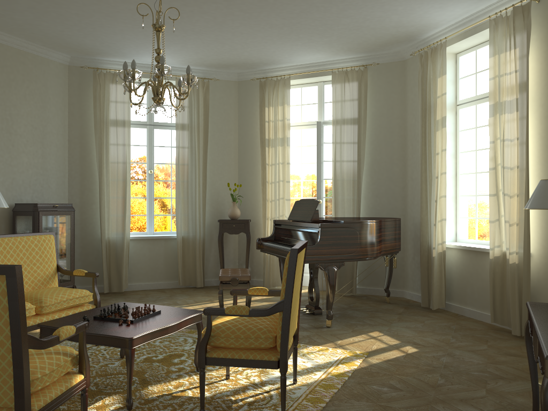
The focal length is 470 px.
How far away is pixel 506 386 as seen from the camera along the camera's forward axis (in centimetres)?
355

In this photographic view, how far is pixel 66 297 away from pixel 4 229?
276 cm

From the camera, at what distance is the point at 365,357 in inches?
166

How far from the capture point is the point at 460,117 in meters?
6.36

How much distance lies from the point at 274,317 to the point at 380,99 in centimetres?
476

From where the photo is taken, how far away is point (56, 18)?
5.70 metres

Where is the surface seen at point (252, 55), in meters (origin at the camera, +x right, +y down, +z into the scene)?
(-0.32, -2.25, 7.10)

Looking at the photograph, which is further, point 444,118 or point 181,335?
point 444,118

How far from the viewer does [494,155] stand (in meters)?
5.19

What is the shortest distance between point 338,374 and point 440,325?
2074 millimetres

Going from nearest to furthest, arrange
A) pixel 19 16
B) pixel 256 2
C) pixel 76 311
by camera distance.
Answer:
pixel 76 311, pixel 256 2, pixel 19 16

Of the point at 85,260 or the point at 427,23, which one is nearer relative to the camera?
the point at 427,23

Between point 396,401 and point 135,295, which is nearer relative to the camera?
point 396,401

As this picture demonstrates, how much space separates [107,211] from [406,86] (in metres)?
4.87

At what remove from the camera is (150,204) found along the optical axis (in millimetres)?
7931

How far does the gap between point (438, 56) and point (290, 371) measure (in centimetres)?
437

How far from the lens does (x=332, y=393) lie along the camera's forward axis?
3402 millimetres

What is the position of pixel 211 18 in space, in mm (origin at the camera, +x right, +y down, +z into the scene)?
(-749, -2246, 5700)

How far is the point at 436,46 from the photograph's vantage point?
6.06 metres

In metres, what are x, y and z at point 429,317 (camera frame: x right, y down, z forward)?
(1.89, 1.35, 5.76)

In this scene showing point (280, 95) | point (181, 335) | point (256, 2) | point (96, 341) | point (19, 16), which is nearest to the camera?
point (96, 341)

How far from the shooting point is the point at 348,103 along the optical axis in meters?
7.18

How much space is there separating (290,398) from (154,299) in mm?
3943
